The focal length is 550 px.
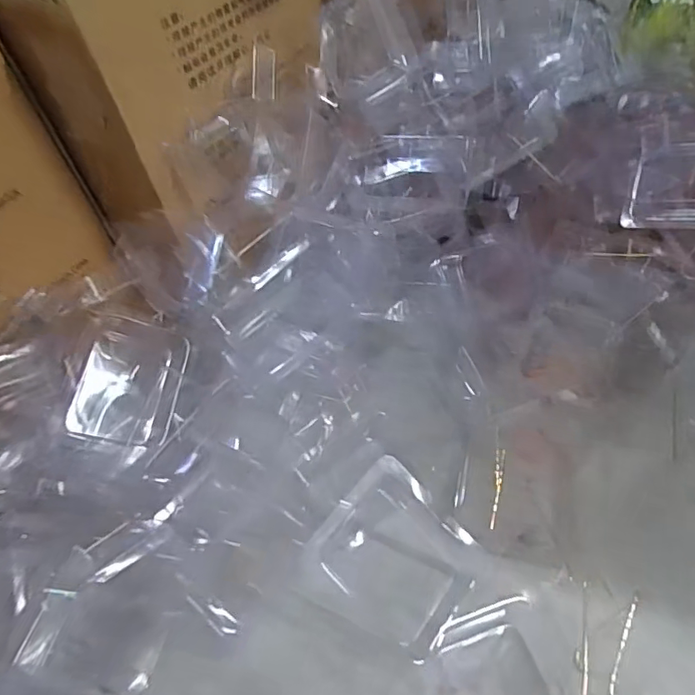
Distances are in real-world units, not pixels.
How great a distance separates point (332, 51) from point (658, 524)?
0.415 metres

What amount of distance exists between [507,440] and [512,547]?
6.8 cm

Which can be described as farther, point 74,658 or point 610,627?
point 74,658

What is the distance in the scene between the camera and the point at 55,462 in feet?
1.272

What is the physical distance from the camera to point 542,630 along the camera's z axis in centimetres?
31.4

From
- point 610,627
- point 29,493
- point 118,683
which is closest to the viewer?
point 610,627

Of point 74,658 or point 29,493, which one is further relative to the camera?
point 29,493

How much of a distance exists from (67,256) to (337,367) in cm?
24.2

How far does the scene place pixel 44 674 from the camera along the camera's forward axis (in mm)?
347

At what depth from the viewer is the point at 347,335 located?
435mm

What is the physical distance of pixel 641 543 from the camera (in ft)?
1.084

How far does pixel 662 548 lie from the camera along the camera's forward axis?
1.072 feet

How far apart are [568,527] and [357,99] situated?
36.3cm

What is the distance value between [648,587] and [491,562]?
3.40 inches

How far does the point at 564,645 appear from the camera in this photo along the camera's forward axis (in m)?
0.308

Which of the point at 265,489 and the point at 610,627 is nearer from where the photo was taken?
the point at 610,627

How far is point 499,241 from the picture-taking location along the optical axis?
0.467 m

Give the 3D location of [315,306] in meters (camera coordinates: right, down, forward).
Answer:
(-0.022, -0.036, 0.436)

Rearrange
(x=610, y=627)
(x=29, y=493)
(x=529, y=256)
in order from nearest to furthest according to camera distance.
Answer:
(x=610, y=627)
(x=29, y=493)
(x=529, y=256)

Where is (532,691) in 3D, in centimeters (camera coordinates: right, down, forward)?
(9.6, 16.9, 30.0)

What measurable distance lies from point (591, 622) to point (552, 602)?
0.068 feet

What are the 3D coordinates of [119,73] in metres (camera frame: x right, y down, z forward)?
(-0.148, -0.183, 0.354)

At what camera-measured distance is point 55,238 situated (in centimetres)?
44.5
